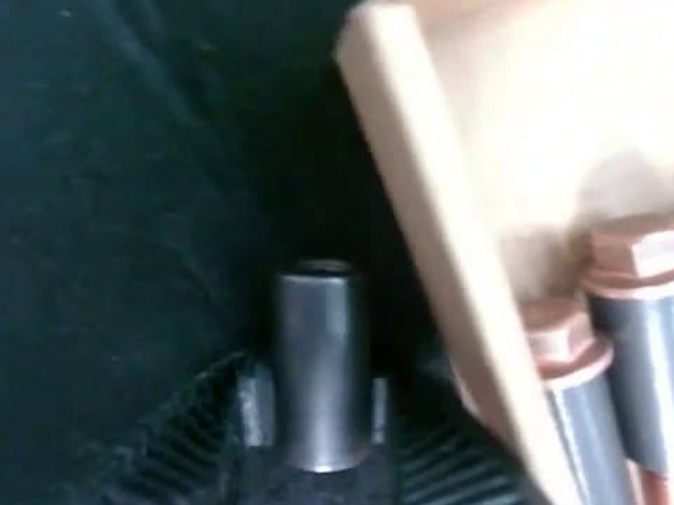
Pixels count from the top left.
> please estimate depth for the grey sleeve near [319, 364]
11.0 cm
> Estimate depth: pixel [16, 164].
11.9 cm
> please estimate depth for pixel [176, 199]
12.3 cm
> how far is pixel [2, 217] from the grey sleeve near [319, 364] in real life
6.6 cm
